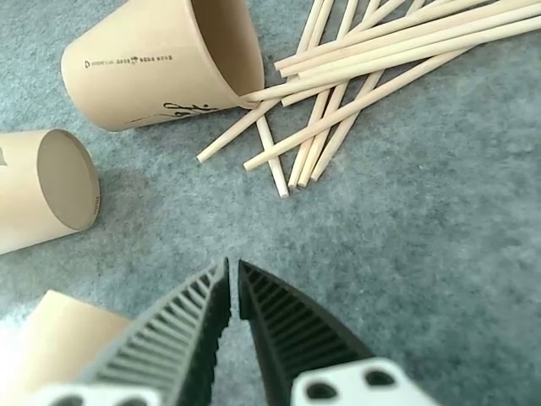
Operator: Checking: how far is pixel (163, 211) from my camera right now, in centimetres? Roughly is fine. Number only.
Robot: 17
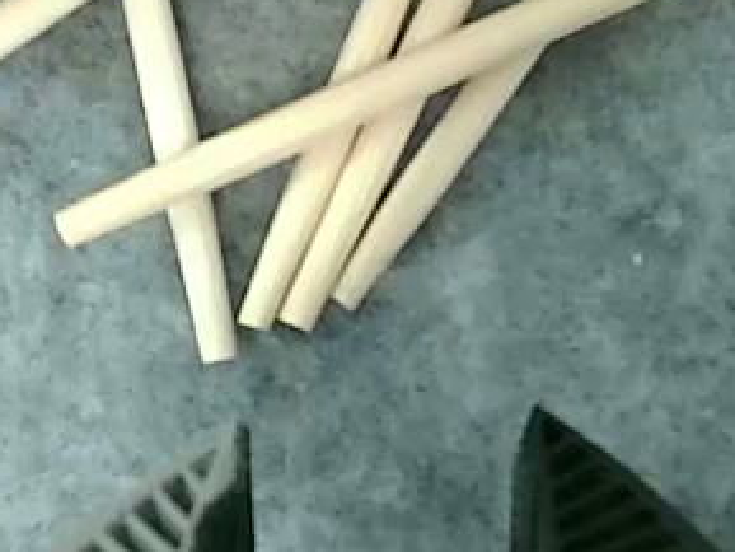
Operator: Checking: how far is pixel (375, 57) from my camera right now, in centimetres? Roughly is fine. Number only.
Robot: 12
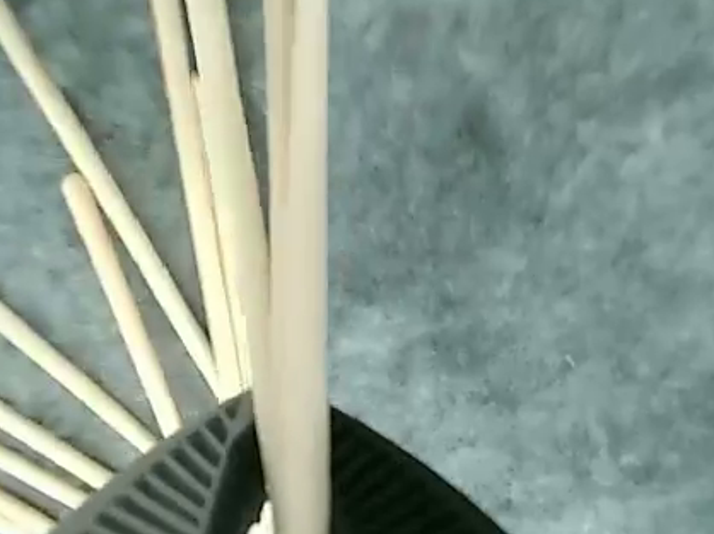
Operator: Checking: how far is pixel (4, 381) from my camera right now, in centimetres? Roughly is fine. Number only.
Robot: 19
